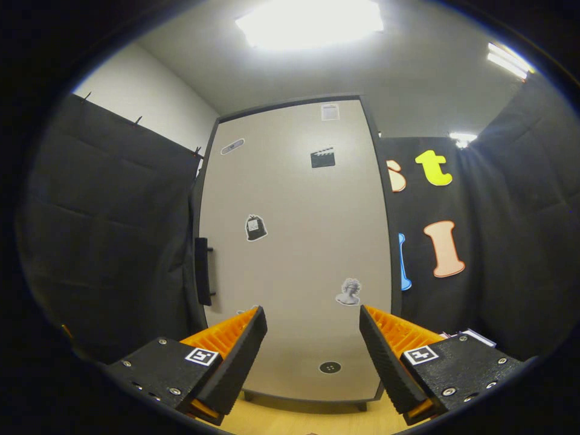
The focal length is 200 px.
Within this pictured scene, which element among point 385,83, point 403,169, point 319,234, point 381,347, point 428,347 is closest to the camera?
point 428,347

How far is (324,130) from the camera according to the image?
1.149ft

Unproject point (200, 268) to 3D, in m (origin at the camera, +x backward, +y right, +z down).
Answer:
(-0.330, -0.172, 0.107)

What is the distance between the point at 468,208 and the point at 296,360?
1.08 meters

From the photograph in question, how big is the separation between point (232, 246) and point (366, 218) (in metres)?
0.24

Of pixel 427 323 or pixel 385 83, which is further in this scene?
pixel 385 83

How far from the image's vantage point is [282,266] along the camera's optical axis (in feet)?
1.03

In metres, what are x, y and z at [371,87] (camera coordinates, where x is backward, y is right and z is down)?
(-1.601, 0.864, -1.719)

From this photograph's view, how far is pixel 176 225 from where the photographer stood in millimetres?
1230

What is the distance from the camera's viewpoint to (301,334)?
279mm

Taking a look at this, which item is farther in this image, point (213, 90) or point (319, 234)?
point (213, 90)

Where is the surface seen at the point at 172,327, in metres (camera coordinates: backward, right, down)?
(-0.868, -0.778, 0.769)

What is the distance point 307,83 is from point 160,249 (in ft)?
7.62

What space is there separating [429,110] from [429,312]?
2618 millimetres

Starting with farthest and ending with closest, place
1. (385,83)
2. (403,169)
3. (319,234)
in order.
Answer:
(385,83) > (403,169) > (319,234)

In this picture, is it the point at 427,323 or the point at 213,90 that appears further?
the point at 213,90

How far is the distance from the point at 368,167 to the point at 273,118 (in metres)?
0.26

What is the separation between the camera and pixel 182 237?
1.21 meters

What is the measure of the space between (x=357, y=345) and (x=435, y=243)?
34.59 inches

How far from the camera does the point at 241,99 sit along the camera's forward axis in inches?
79.10

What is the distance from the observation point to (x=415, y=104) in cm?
166.1

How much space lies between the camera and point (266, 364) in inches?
11.10

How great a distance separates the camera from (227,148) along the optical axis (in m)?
0.41
